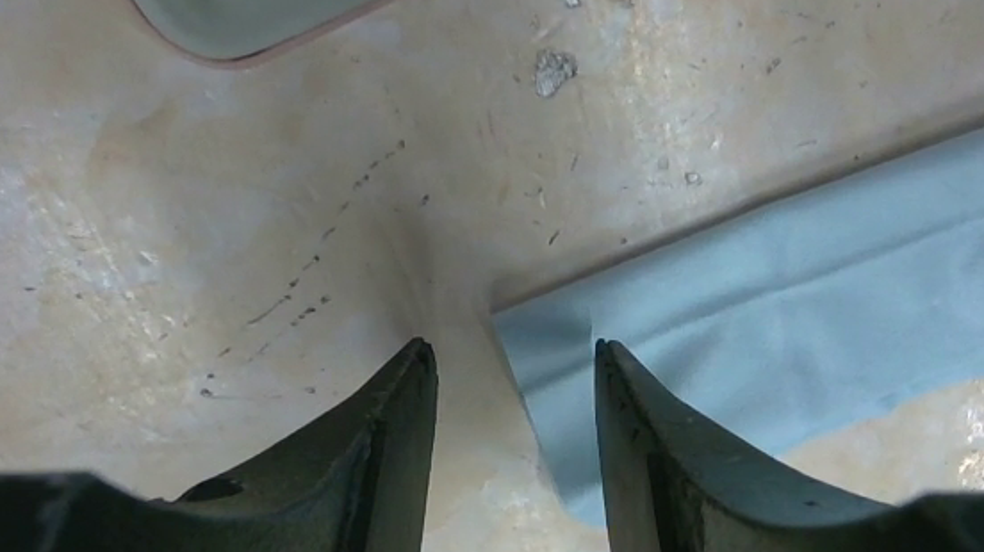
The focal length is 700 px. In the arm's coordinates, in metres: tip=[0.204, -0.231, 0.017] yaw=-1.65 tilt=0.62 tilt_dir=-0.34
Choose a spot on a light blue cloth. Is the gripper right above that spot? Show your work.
Light blue cloth: at (877, 287)
Where the gripper would land: (511, 349)
Offset right in the image ≈ 0.092 m
Offset up in the image ≈ 0.007 m
Image right, in the arm's axes = (cos(yaw), sin(yaw)) = (cos(-1.65), sin(-1.65)) = (-0.079, -0.997)
Image up, in the arm's axes = (-sin(yaw), cos(yaw)) = (0.997, -0.079)
Move = offset right · image right + offset up · image up = 0.092 · (-0.079, -0.997) + 0.007 · (0.997, -0.079) = (0.000, -0.092) m
Target = tip + move = (0.204, -0.231) + (0.000, -0.092) = (0.204, -0.323) m
Length of the move = √(0.000² + (-0.092)²) = 0.092 m
Lined up (within 0.02 m)? 0.092 ≥ 0.02, so no
